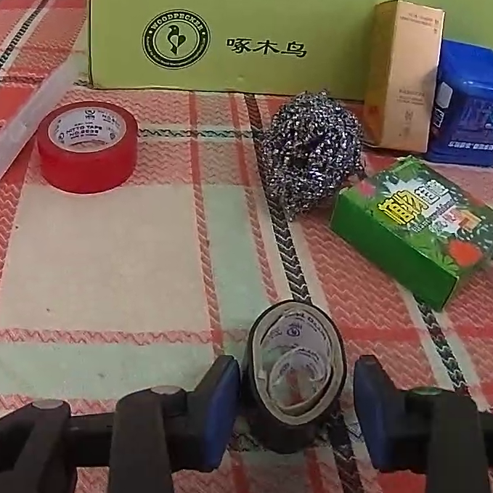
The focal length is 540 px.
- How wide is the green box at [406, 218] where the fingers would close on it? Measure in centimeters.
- 6.1 centimeters.
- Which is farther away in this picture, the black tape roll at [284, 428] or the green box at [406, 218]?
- The green box.
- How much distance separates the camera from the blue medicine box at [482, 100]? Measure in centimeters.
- 27.3 centimeters.
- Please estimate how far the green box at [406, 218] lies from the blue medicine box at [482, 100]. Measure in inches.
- 4.0 inches.
